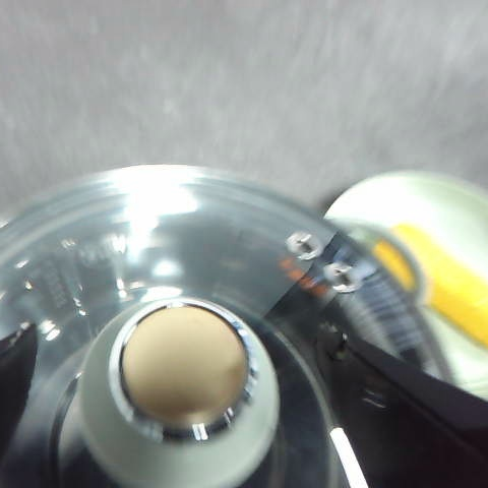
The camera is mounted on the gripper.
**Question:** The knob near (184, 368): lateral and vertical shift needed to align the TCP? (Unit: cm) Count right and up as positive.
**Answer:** [0.2, -1.3]

